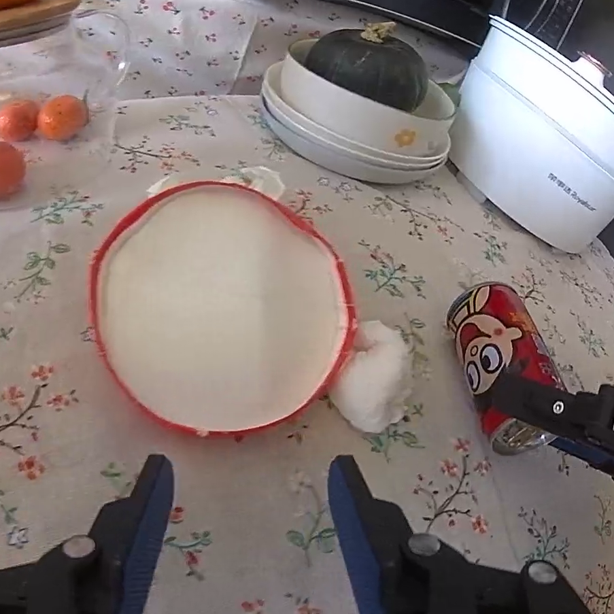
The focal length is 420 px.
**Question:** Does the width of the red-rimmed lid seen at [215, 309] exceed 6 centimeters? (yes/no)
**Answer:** yes

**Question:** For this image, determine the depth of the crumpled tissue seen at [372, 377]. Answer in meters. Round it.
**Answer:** Maybe 0.18 meters.

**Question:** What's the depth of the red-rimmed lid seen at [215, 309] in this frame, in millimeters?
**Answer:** Roughly 184 millimeters from the viewpoint.

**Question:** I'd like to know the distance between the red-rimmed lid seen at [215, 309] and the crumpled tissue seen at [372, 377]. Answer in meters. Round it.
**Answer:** About 0.08 meters apart.

